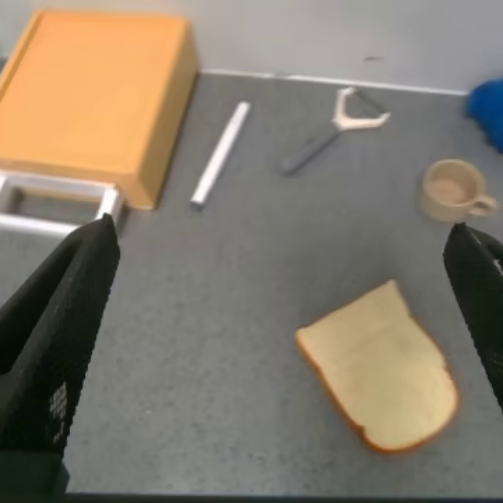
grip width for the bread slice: 10.3 cm
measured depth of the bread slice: 40.4 cm
